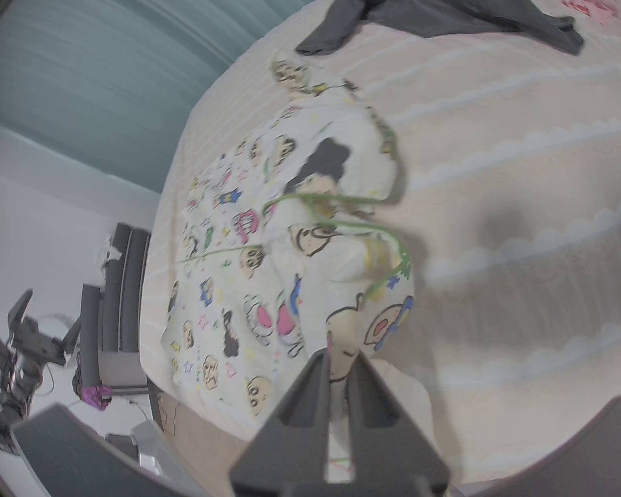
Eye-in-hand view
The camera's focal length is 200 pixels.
<question>the depth at pixel x=204, y=177?
(A) 82.2 centimeters
(B) 41.7 centimeters</question>
<answer>(B) 41.7 centimeters</answer>
<question>Pixel x=272, y=91 or pixel x=440, y=233: which one is nearer the camera?
(A) pixel x=272, y=91
(B) pixel x=440, y=233</question>
<answer>(B) pixel x=440, y=233</answer>
<question>Judge whether pixel x=272, y=338 lies more than 40 centimeters away from the camera.
(A) No
(B) Yes</question>
<answer>(A) No</answer>
